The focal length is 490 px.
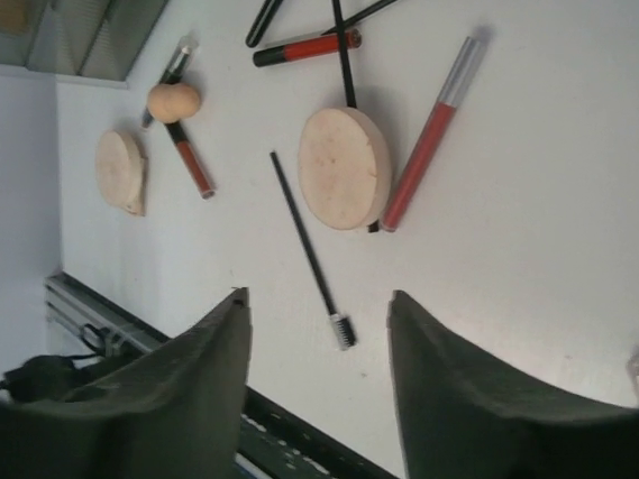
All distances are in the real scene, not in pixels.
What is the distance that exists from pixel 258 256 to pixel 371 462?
0.652ft

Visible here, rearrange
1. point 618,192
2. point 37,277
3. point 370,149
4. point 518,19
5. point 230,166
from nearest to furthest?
1. point 618,192
2. point 518,19
3. point 370,149
4. point 230,166
5. point 37,277

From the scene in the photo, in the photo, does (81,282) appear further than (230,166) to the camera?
Yes

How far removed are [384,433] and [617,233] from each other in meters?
0.22

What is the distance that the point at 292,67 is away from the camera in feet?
1.27

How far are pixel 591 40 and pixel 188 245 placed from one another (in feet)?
1.33

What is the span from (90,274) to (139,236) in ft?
0.55

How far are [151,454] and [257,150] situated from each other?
37.6cm

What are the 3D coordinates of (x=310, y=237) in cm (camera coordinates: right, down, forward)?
(-0.7, -0.2, 39.6)

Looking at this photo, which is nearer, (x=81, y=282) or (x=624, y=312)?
(x=624, y=312)

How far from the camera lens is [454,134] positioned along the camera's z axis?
30.3cm

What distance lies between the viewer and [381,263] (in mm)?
352

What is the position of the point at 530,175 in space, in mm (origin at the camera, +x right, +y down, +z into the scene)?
(120, -36, 274)

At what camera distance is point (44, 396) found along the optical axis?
1.669 ft

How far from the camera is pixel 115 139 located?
548mm

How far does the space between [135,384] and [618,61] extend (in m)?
0.27

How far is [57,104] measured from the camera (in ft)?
2.31

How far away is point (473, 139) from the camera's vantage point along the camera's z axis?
29.5 cm

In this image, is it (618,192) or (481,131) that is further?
(481,131)

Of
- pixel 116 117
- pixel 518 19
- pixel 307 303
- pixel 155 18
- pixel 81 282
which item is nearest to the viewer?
pixel 518 19

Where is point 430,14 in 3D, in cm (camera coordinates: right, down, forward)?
(7.0, -14.2, 30.4)

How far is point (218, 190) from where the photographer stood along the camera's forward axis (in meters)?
0.47

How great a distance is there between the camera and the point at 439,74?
30.5 centimetres
